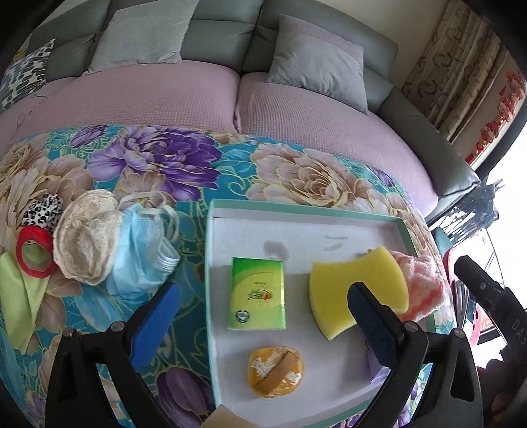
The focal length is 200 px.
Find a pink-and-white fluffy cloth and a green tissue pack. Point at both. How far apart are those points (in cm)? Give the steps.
Pink-and-white fluffy cloth: pixel (425, 282), depth ~ 15.4 cm
Green tissue pack: pixel (257, 291), depth ~ 16.0 cm
Gap in the image plane ~ 17.4 cm
Depth gap = 16.0 - 15.4 = 0.6 cm
Distance = sqrt(gap in the image plane**2 + depth gap**2) = sqrt(17.4**2 + 0.6**2) = 17.4 cm
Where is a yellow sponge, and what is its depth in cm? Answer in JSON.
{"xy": [377, 269], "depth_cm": 17.5}
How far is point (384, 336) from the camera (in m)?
0.066
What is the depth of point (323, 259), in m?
0.221
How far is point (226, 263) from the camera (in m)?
0.190
